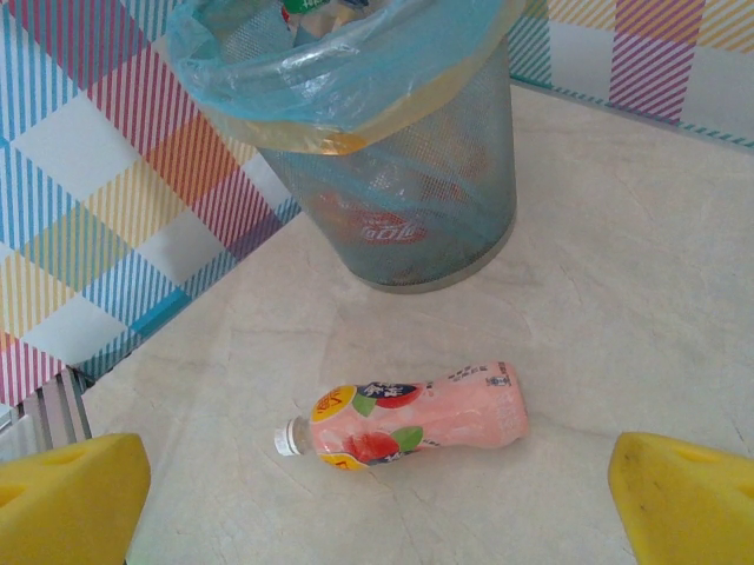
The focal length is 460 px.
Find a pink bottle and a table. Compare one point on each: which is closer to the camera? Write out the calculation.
Pink bottle: pixel (412, 424), depth ≈ 35.1 cm
Table: pixel (613, 294), depth ≈ 41.5 cm
Depths: 35.1 < 41.5
Closer: pink bottle
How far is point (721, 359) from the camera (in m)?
0.35
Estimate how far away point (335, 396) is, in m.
0.38
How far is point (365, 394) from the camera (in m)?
0.37
